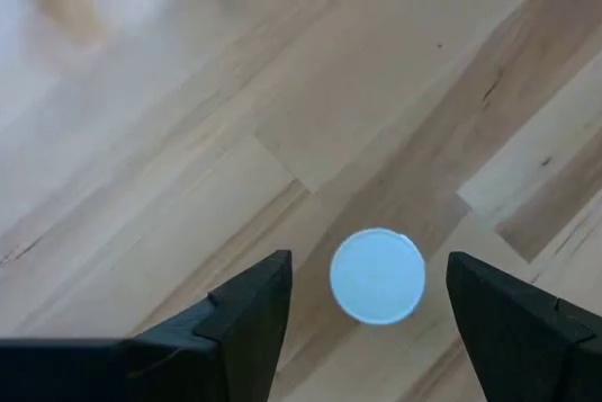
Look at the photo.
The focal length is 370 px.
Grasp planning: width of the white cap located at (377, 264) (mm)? 26 millimetres.
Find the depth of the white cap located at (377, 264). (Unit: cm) 9.9 centimetres.
